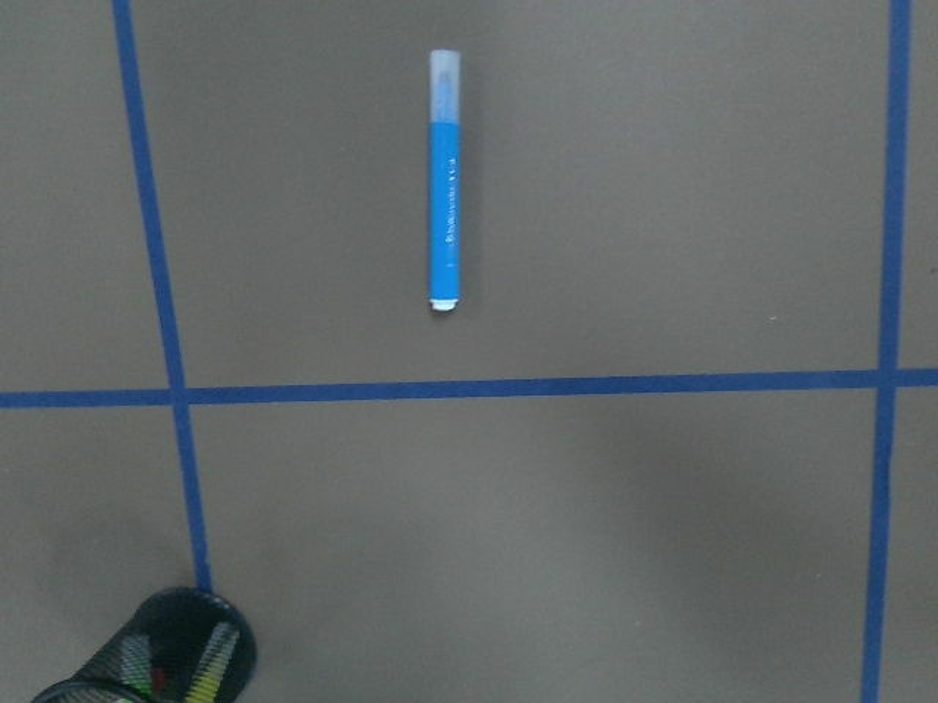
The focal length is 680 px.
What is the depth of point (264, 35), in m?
0.357
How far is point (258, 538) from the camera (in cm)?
40.7
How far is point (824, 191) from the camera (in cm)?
34.6
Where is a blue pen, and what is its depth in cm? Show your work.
Position in the image: (444, 62)
Edges: (444, 50), (444, 311)
Size in the image = 311 - 50 = 261 px
Actual size ≈ 13.3 cm
Distance from the camera = focal length · actual size / size in the image = 680 · 13.3 / 261 = 34.7 cm
